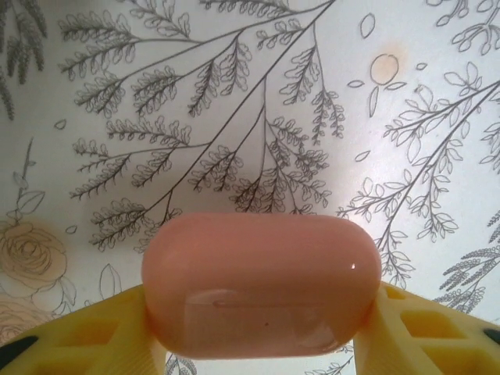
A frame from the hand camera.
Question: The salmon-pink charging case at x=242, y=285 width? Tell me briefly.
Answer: The real width of the salmon-pink charging case at x=242, y=285 is roughly 3.6 cm.

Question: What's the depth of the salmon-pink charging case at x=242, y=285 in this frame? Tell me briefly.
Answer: The salmon-pink charging case at x=242, y=285 lies at roughly 6.5 cm from the camera.

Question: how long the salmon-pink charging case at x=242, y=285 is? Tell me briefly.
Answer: The estimated length of the salmon-pink charging case at x=242, y=285 is 5.4 cm.

